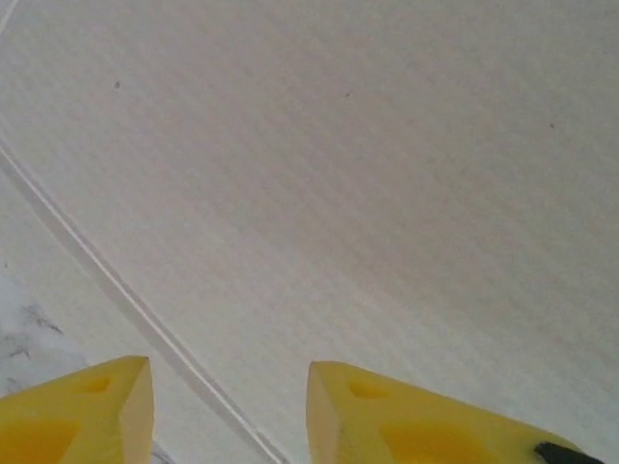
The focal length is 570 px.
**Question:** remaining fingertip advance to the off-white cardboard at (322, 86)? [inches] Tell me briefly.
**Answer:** 2.1 inches from the fingertips.

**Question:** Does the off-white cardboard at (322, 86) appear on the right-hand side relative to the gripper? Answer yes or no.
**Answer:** yes

